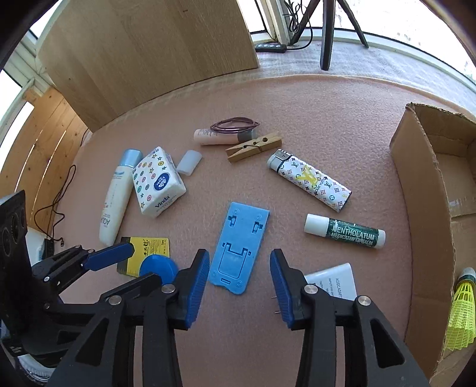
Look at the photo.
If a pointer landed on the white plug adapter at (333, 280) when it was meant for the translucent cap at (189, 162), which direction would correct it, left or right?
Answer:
left
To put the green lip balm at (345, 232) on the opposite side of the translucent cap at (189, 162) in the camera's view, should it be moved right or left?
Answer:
left
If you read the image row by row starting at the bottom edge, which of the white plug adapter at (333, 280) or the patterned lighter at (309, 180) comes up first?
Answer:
the white plug adapter
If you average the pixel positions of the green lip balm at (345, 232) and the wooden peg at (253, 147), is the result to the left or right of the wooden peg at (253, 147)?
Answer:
right
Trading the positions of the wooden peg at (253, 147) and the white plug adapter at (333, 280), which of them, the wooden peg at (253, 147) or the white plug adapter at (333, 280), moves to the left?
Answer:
the white plug adapter
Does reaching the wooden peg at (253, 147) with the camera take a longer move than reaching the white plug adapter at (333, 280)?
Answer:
yes
